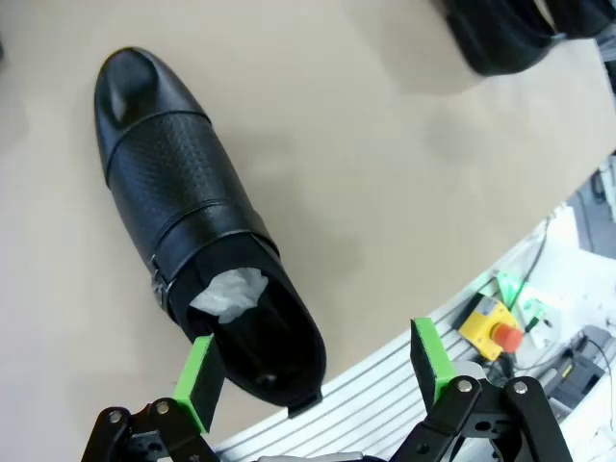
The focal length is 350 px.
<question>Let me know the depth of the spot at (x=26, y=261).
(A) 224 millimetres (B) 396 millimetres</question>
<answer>(A)</answer>
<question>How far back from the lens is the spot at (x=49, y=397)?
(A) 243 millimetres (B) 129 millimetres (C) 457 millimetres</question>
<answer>(A)</answer>
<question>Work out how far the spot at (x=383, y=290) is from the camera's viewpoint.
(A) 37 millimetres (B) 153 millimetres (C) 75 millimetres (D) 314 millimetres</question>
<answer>(D)</answer>
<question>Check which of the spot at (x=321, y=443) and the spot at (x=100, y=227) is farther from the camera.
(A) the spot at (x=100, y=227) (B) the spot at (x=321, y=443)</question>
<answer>(B)</answer>
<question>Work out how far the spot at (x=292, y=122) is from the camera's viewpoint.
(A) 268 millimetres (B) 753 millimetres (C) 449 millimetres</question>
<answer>(A)</answer>
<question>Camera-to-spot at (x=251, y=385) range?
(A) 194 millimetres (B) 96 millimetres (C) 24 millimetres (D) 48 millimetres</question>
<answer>(A)</answer>
